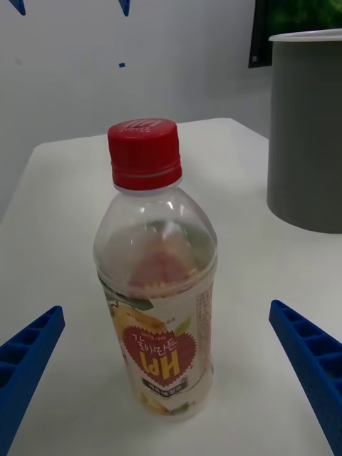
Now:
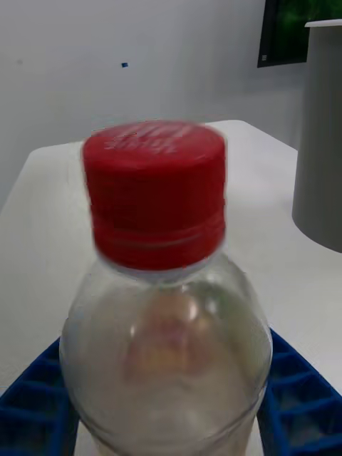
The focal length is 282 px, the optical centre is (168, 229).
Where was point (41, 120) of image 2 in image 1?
[40, 118]
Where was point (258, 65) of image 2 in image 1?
[250, 66]
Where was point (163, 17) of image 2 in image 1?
[158, 18]
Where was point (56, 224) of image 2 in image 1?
[60, 209]
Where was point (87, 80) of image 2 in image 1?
[84, 79]
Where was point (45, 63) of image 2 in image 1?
[44, 63]
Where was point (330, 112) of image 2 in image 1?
[289, 111]
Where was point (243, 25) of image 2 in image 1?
[235, 26]
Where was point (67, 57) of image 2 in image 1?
[65, 56]
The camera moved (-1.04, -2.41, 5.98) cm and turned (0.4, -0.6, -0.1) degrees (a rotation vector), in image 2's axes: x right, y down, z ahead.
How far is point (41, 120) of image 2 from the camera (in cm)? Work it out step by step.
Match in image 1: (40, 118)
Lens distortion: small
Corrected for the turn = (40, 118) rotated by (-0.4, 0.6, 0.1) degrees = (44, 121)
Parallax in x = 44 − 41 = 3 px, too small to triangulate
Depth by eye ≈ 146.2 cm
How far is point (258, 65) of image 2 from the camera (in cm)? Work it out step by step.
Match in image 1: (250, 66)
Lens distortion: too large to triangulate
Depth by eye ≈ 127.0 cm
